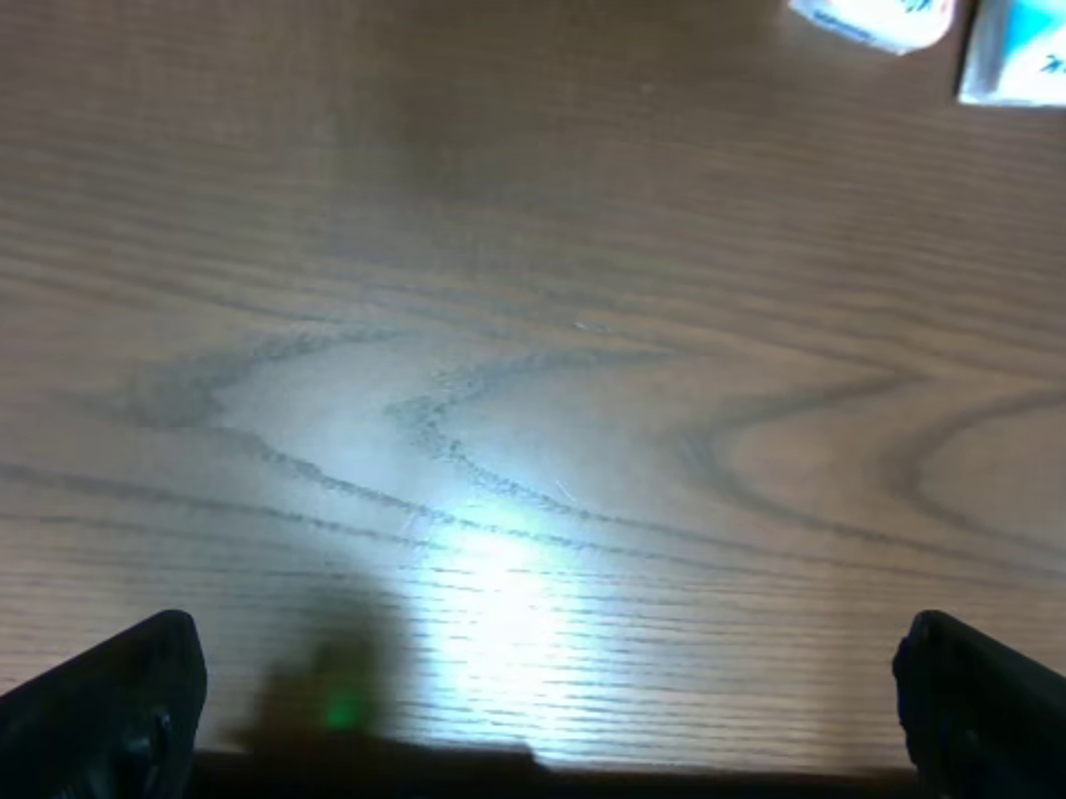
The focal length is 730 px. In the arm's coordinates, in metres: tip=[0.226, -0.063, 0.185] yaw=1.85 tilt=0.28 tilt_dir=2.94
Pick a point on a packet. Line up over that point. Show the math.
Packet: pixel (1051, 45)
Spot straight below the gripper: (475, 382)
Offset right in the image ≈ 0.196 m
Offset up in the image ≈ 0.124 m
Image right, in the arm's axes = (cos(yaw), sin(yaw)) = (cos(1.85), sin(1.85)) = (-0.276, 0.961)
Image up, in the arm's axes = (-sin(yaw), cos(yaw)) = (-0.961, -0.276)
Move = offset right × image right + offset up × image up = 0.196 × (-0.276, 0.961) + 0.124 × (-0.961, -0.276) = (-0.173, 0.154) m
Target = tip + move = (0.226, -0.063) + (-0.173, 0.154) = (0.053, 0.091) m
Length of the move = √((-0.173)² + 0.154²) = 0.232 m
Lined up to begin with (within 0.02 m)? 0.232 ≥ 0.02, so no
